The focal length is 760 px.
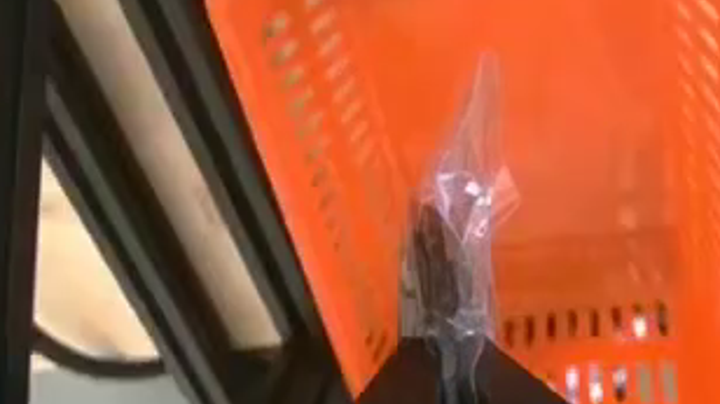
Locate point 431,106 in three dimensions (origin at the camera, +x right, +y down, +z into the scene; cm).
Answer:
(2.2, -2.9, 23.4)

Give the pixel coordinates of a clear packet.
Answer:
[452, 223]

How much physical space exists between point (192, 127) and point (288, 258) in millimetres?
60

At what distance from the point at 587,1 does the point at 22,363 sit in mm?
165

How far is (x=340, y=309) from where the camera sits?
0.220 m

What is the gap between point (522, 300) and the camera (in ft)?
0.833

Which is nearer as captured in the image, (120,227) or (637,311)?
(637,311)

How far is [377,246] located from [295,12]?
2.97 inches

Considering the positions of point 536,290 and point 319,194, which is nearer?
point 319,194

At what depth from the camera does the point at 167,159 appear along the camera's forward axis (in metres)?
0.271

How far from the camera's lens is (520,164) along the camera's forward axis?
0.781ft

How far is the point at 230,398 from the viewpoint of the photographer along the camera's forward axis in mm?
307

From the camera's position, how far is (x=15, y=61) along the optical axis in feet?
0.519

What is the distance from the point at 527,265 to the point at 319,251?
0.268 ft

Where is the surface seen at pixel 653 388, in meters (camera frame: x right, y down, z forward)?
(0.086, 0.055, 0.215)

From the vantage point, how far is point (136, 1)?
0.230 meters

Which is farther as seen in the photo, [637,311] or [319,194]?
[637,311]

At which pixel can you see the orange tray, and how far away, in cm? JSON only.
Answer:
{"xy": [566, 94], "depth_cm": 22.3}

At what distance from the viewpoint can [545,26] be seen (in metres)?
0.214
